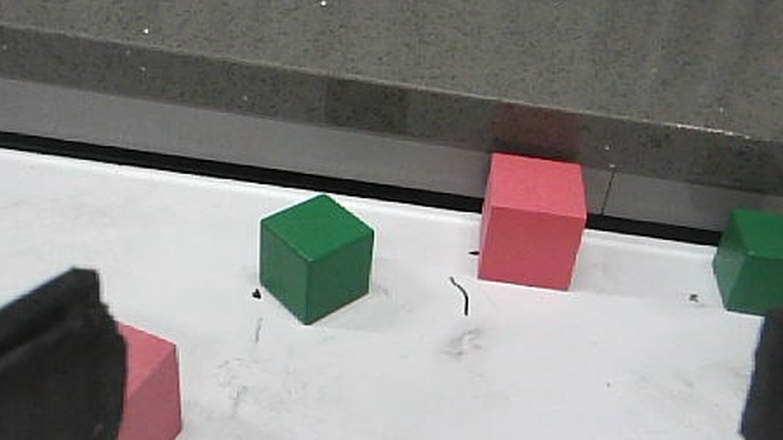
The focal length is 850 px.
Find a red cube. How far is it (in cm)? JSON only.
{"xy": [533, 218], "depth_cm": 51.2}
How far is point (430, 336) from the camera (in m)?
0.496
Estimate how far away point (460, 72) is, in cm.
57.5
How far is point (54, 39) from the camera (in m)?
0.548
